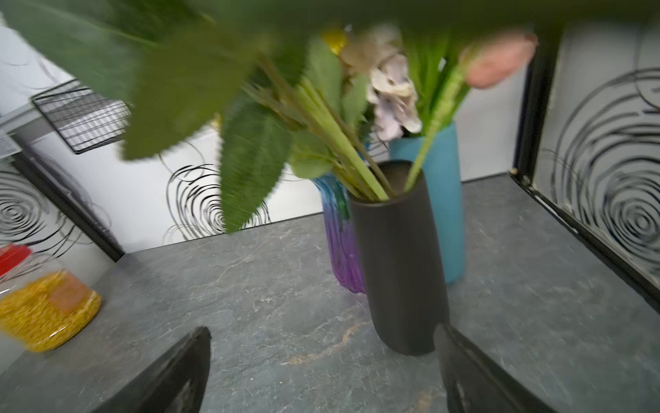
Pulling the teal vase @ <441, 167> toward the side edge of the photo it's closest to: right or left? Right.
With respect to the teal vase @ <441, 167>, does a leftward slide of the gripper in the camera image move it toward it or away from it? Away from it.
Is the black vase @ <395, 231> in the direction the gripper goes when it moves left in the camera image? No.
